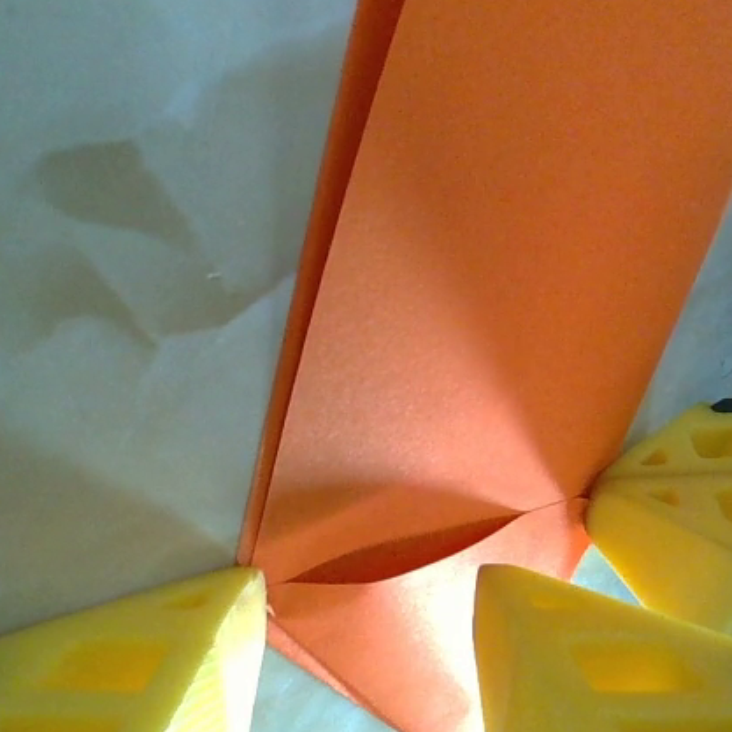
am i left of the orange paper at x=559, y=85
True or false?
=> true
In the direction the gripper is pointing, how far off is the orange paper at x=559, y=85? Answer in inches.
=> ~1.2 inches
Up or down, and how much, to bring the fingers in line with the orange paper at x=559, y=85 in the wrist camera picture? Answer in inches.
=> up 2.5 inches
